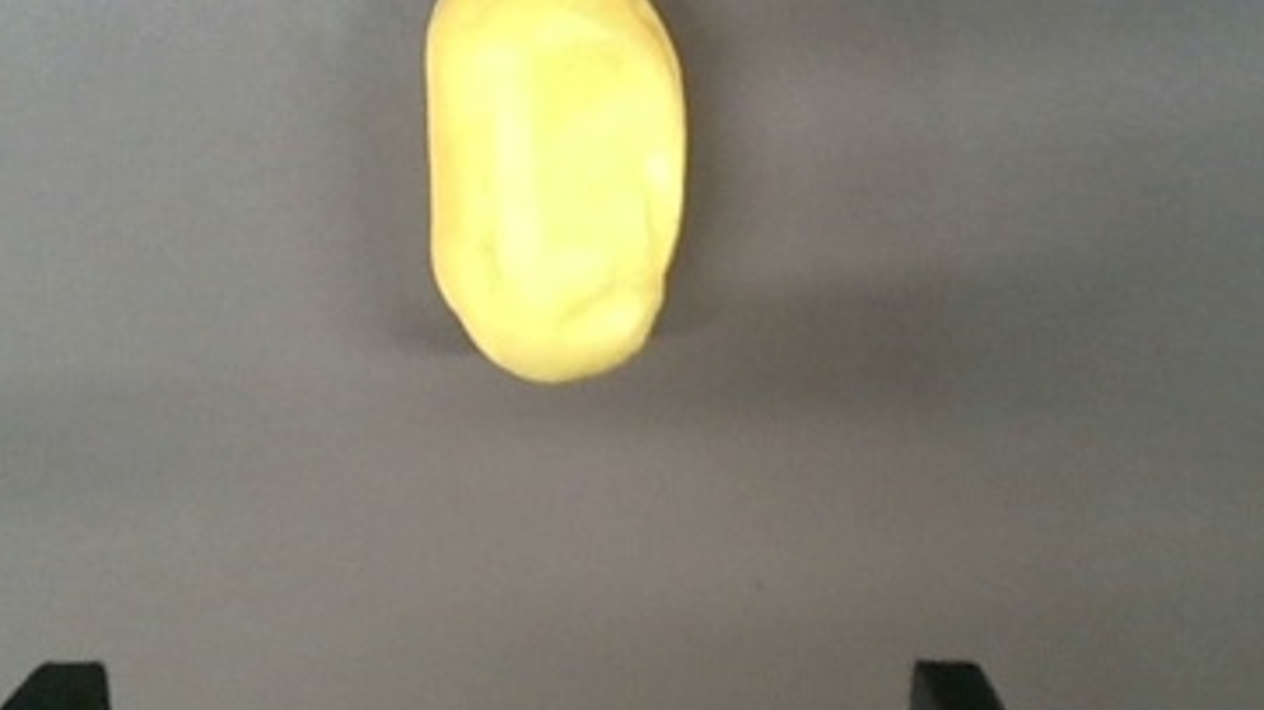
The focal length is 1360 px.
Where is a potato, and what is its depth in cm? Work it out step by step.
Location: (554, 155)
Endpoints: (428, 159), (688, 159)
Size in pixels = 688 - 428 = 260 px
True size ≈ 5.3 cm
Distance from the camera = focal length * true size / size in pixels = 1360 * 5.3 / 260 = 27.7 cm
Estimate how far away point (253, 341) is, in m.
0.322
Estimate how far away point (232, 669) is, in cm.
34.3
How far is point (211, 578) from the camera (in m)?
0.336
